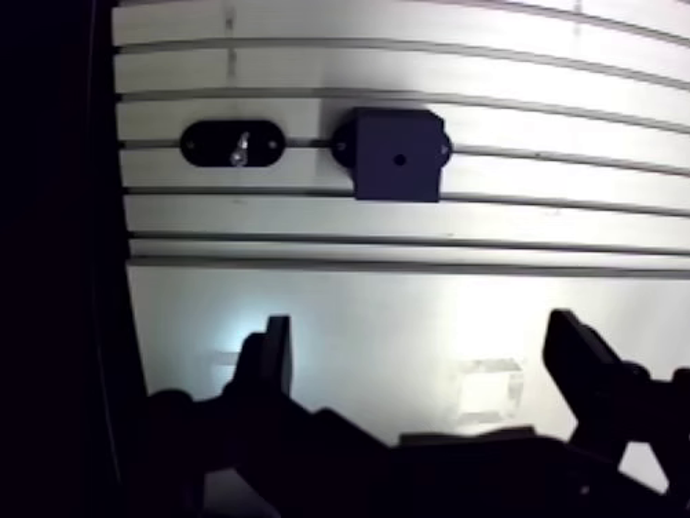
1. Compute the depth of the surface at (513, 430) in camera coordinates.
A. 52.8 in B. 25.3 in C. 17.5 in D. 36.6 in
B
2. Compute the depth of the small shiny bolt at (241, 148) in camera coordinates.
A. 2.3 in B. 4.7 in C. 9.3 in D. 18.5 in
D
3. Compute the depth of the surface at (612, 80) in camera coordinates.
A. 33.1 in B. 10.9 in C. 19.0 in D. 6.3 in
C
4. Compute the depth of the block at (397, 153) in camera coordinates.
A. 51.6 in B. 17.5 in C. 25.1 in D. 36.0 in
B
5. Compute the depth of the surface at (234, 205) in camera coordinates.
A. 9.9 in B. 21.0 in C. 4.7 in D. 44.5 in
B
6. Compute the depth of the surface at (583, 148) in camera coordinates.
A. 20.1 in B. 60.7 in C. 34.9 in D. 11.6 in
A
